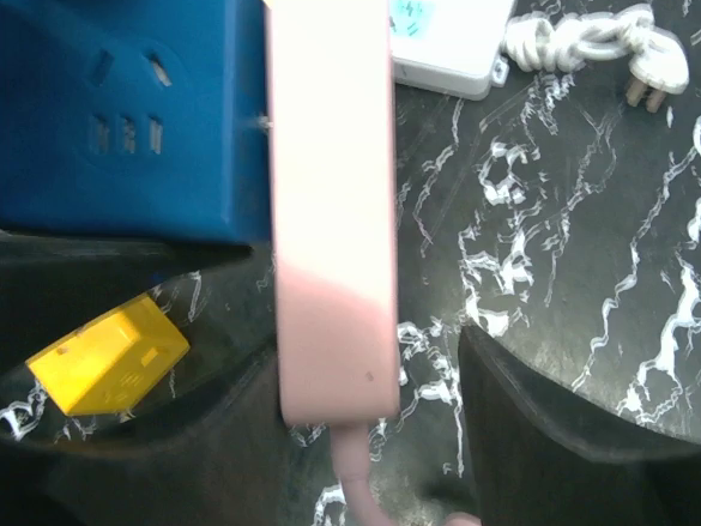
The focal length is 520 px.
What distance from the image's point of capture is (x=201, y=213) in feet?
0.378

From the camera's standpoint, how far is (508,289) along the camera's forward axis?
12.21 inches

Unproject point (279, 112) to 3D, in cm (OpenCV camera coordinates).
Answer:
(-1.6, -3.4, 11.7)

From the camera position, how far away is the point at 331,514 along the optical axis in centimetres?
30.2

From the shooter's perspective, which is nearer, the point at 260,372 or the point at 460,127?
the point at 260,372

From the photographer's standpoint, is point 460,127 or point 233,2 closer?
point 233,2

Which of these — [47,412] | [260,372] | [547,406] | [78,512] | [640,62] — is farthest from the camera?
[47,412]

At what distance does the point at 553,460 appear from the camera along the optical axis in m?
0.061

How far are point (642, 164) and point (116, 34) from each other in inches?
11.93

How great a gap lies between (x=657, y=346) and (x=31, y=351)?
0.996 feet

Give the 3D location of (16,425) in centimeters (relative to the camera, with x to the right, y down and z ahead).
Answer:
(-22.1, 10.8, 35.6)

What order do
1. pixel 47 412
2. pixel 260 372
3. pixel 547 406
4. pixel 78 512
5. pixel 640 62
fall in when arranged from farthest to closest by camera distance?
pixel 47 412 > pixel 640 62 > pixel 260 372 > pixel 547 406 > pixel 78 512

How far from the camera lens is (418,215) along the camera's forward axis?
0.333 m

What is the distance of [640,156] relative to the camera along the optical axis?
1.022 ft

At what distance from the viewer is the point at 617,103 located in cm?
32.2

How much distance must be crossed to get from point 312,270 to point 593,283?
0.785 feet

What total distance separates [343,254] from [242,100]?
0.041m

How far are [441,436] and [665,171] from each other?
0.211m

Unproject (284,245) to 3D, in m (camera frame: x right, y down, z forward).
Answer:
(-0.015, -0.004, 0.118)

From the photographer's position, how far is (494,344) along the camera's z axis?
0.119m

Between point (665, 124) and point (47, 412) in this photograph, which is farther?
point (47, 412)

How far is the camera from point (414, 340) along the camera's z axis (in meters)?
0.315

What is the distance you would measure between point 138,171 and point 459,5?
281 mm
